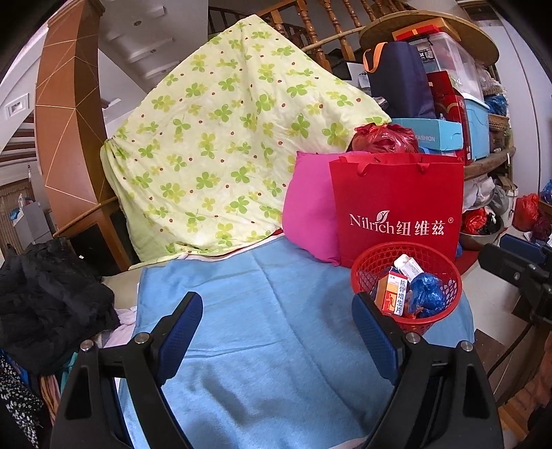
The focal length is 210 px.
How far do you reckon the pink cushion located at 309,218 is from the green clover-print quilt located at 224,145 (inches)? 26.6 in
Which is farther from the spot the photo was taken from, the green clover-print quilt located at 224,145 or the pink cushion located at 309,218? The green clover-print quilt
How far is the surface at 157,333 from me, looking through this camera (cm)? 7.3 cm
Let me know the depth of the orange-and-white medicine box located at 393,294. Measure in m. 0.340 m
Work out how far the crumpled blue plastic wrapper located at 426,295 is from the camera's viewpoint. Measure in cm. 29.9 cm
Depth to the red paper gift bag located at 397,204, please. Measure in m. 0.399 m
